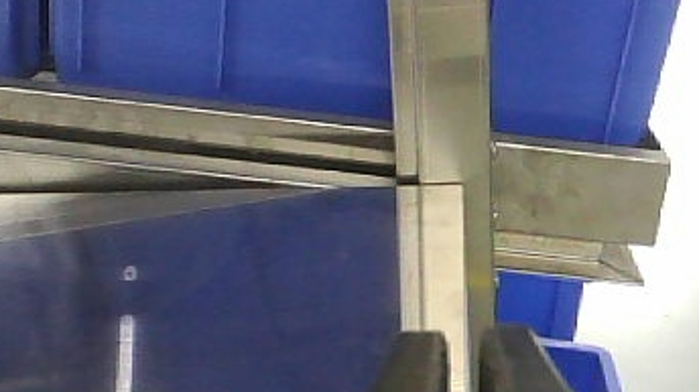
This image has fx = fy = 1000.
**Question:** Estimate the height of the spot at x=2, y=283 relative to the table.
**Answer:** 0.0cm

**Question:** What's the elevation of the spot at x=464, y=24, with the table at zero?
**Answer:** 10.6cm

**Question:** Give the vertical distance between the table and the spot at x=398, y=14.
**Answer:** 11.2cm

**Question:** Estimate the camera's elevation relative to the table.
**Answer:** 24.1cm

